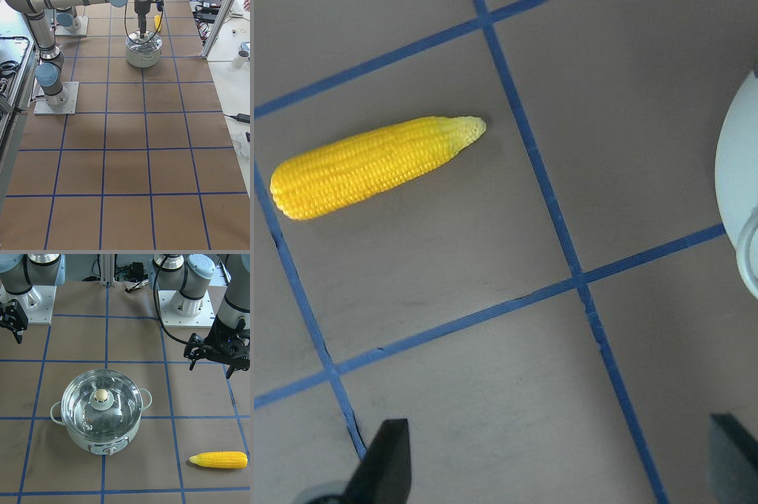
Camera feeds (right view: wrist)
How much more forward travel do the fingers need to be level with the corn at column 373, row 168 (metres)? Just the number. 0.238
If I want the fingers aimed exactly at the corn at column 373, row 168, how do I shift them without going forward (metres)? 0.126 to the left; 0.101 up
